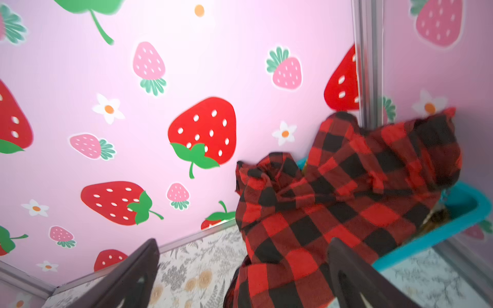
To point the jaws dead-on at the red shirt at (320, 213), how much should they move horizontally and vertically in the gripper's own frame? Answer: You'd move 145 mm right and 155 mm down.
